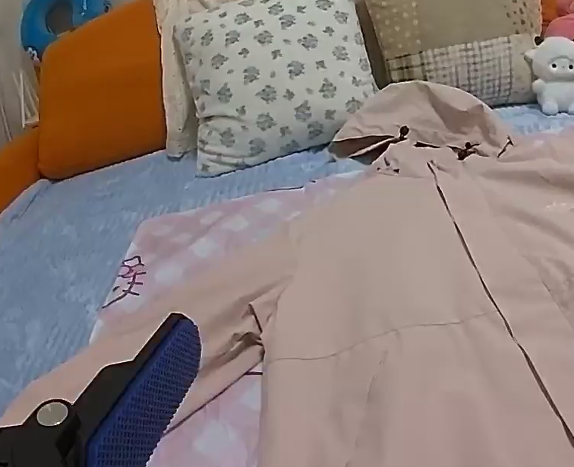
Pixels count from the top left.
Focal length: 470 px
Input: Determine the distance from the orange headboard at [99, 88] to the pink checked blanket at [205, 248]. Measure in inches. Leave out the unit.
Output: 26.7
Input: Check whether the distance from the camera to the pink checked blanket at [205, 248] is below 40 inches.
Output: Yes
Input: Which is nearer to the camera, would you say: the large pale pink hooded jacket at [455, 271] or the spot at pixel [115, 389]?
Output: spot at pixel [115, 389]
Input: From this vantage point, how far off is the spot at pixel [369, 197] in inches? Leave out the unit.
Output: 25.4
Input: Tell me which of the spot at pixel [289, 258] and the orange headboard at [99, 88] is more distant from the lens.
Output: orange headboard at [99, 88]
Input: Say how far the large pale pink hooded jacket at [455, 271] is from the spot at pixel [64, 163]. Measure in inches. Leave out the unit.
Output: 42.8
